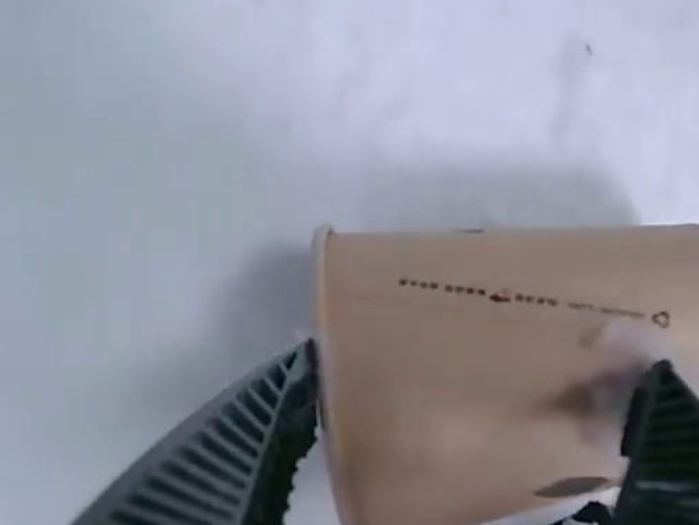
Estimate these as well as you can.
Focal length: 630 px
- Between pixel 192,350 and the held cup located at 521,323, which is at greater depth?
= pixel 192,350
- How far are the held cup located at 521,323 and pixel 343,167 from each other? (Unit: millimetres) Roughly is fine. Number only.
= 68
- What's the distance from my viewpoint to pixel 343,167? (Unit: millimetres) Roughly is fine. Number only.
= 168
- the depth at pixel 300,170? (Unit: millimetres) Roughly is fine. Number only.
= 170
- Along the viewing direction, how far away is pixel 559,103? (Unit: millimetres) Roughly is fine. Number only.
= 156
